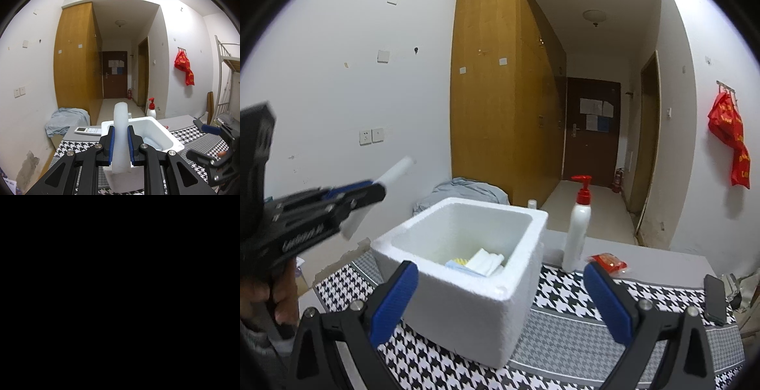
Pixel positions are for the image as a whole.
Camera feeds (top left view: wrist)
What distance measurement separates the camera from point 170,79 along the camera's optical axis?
1.293 metres

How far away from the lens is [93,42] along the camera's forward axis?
1.564 metres

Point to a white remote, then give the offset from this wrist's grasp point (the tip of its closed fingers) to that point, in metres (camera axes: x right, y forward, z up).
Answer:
(88,131), offset (-0.174, 0.339, -0.112)

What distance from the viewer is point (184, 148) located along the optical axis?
0.318m

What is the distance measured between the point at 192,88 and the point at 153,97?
895 millimetres

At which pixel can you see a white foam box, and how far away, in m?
[165,135], 0.207 m

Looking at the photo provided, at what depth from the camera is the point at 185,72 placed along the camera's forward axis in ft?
4.172

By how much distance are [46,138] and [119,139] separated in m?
1.372

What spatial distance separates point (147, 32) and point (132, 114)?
87.41 inches

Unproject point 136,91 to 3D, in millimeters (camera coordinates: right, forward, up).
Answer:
(543, 3175, 456)

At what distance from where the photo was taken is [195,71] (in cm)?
128.1

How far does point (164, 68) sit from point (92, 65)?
4.490 feet

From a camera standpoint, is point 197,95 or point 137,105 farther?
point 137,105

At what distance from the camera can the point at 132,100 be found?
3.650 m

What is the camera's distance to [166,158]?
6.4cm

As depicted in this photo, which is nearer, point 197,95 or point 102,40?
point 197,95

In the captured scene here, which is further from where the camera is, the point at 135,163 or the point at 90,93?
the point at 90,93

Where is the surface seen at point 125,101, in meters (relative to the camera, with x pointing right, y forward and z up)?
(0.193, 3.616, 0.113)

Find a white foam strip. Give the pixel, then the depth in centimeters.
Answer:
[121,134], 11.9 centimeters

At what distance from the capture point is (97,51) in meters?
2.181
